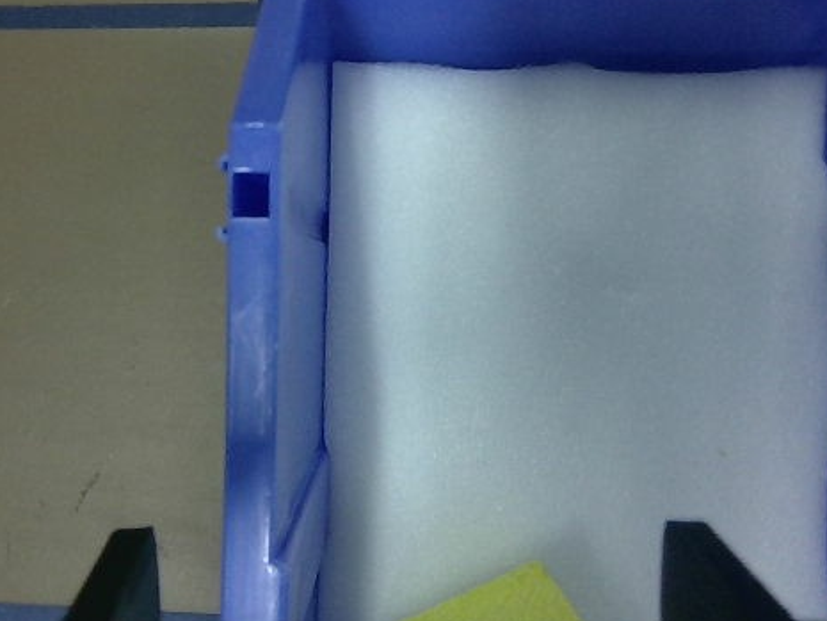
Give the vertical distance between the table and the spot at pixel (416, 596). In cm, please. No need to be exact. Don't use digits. Three centimetres
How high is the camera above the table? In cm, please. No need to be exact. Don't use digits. Thirty-one centimetres
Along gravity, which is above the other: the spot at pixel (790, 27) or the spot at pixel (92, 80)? The spot at pixel (790, 27)
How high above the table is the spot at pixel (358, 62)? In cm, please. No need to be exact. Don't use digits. Three centimetres
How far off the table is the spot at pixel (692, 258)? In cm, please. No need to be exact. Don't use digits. Three centimetres
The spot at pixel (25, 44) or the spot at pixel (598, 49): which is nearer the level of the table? The spot at pixel (25, 44)
